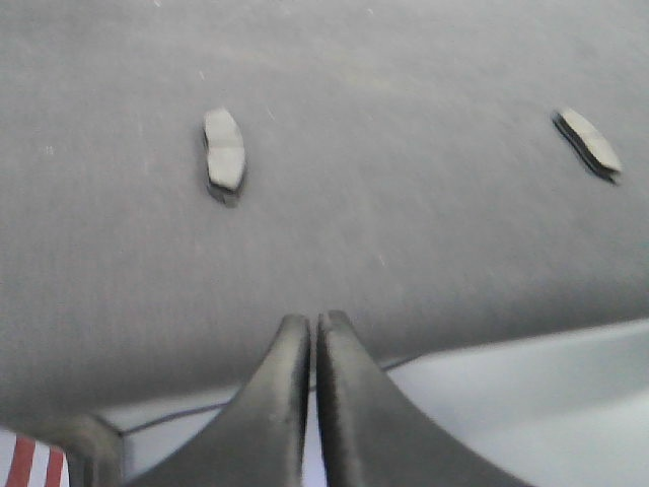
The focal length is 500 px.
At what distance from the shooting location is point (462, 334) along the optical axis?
0.41 meters

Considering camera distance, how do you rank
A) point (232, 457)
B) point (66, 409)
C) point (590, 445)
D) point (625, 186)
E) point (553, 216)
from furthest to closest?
point (590, 445) → point (625, 186) → point (553, 216) → point (66, 409) → point (232, 457)

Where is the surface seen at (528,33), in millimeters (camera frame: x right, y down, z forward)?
(313, -267, 723)

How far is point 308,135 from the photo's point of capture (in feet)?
1.64

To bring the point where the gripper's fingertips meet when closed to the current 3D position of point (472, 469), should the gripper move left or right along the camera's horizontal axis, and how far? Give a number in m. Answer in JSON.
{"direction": "right", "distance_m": 0.019}

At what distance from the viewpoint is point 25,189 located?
39.8 cm

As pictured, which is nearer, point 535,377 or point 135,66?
point 135,66

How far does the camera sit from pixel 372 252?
1.395 feet

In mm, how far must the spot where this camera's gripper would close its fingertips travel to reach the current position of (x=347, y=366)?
32

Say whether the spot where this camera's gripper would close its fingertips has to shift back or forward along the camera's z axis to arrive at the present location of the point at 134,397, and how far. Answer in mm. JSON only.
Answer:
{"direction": "forward", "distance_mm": 221}

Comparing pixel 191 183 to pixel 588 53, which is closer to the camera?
pixel 191 183

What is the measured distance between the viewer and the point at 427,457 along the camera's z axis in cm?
6.3

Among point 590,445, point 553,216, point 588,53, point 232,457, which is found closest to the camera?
point 232,457

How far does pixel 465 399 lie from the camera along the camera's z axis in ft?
4.07

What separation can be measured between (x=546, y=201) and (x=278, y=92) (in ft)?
0.97

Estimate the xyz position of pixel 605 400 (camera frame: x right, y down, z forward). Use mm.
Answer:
(791, 486, 1347)

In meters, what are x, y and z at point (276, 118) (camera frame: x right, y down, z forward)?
(-0.036, -0.103, 0.507)

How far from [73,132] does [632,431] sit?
1493 millimetres

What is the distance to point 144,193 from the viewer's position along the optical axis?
0.42 metres

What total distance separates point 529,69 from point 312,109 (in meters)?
0.33

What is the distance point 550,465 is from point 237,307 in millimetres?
1167

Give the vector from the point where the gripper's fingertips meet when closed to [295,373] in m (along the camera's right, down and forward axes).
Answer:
(-0.003, -0.003, -0.033)

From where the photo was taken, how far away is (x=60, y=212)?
1.282ft

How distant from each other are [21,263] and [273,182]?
20.6cm

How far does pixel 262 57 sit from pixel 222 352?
1.142ft

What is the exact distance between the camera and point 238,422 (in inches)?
2.87

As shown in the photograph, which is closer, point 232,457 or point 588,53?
point 232,457
